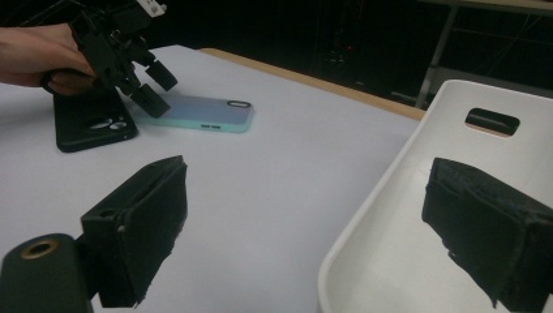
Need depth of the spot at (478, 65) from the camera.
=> Looks like 60.3 in.
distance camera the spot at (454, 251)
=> Around 3.1 in.
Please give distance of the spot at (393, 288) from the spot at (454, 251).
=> Around 5.1 in.
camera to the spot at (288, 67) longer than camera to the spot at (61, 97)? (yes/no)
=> yes
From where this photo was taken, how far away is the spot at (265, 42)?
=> It's 61.8 in away.
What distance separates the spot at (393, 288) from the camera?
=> It's 7.5 in away.
